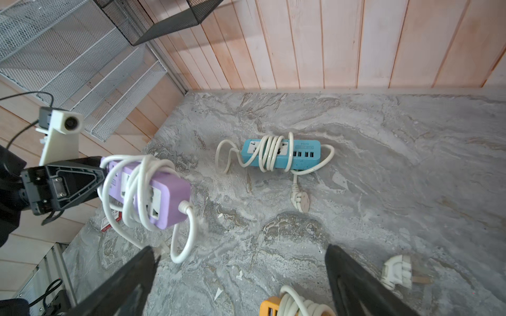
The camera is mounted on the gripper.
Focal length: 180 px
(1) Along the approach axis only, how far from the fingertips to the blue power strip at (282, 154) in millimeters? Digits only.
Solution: 258
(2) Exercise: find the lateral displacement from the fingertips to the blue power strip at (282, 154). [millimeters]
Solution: right by 77
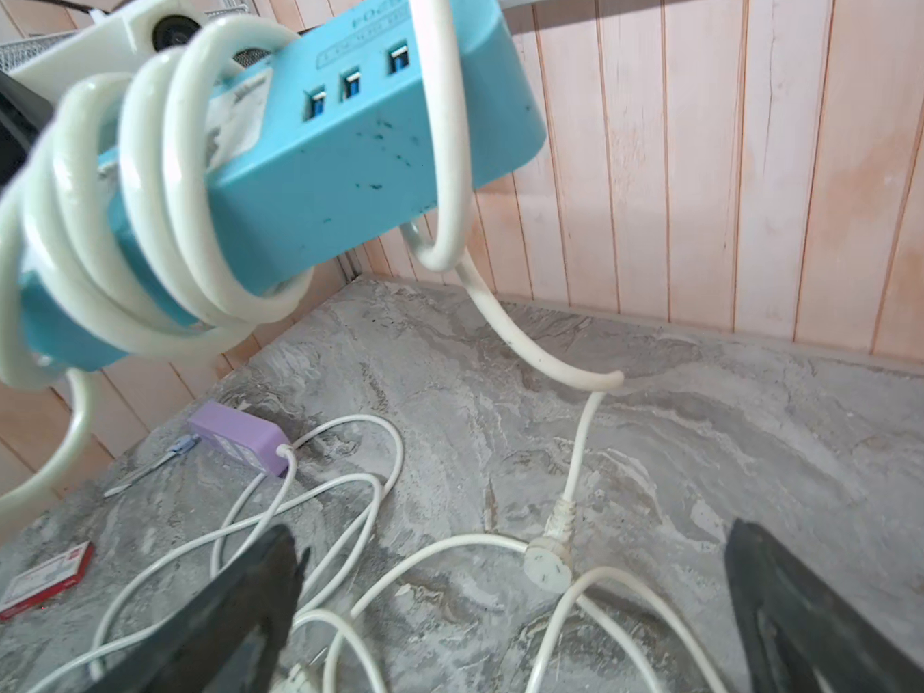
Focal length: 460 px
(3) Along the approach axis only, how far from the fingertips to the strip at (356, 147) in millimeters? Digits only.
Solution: 38
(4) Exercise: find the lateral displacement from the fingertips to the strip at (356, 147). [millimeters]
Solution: left by 36
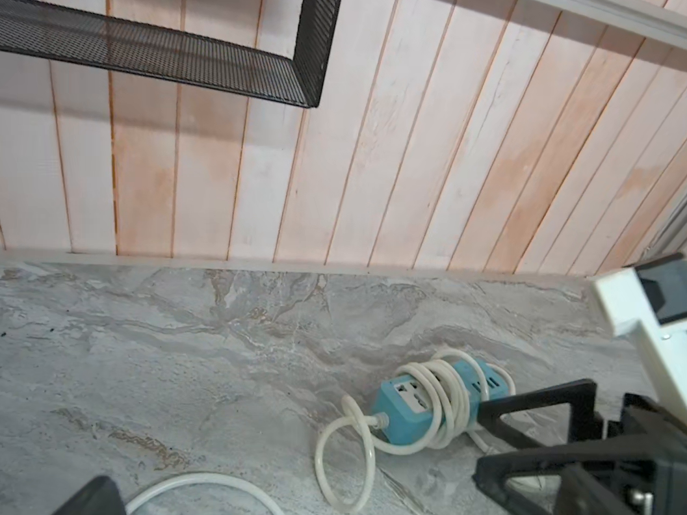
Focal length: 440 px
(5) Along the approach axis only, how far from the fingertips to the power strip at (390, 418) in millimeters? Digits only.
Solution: 221
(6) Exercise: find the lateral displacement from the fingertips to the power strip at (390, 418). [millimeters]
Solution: right by 47
